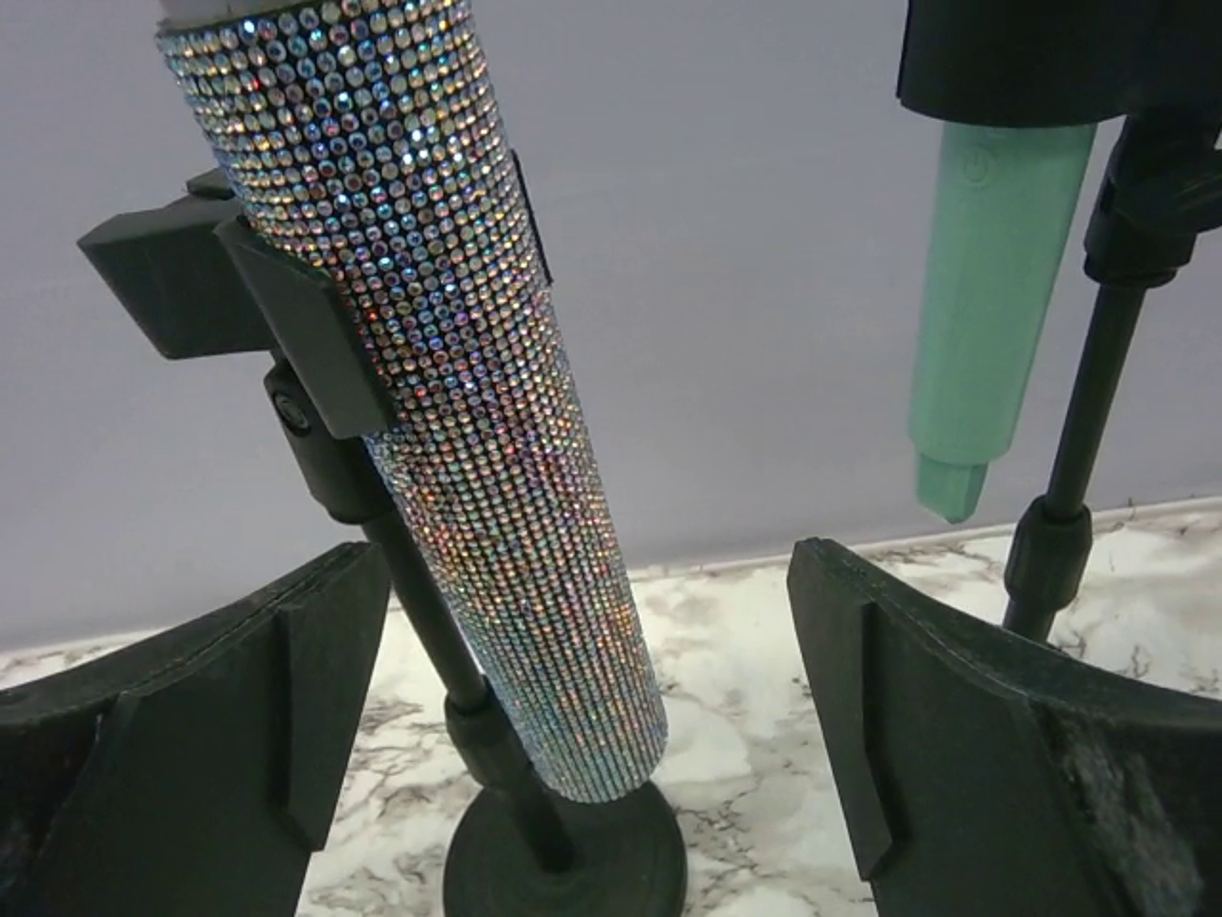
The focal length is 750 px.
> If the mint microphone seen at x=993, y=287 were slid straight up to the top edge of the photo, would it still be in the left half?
no
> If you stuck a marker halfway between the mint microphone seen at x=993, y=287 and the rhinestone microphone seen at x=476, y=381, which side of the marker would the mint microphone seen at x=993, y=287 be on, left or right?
right
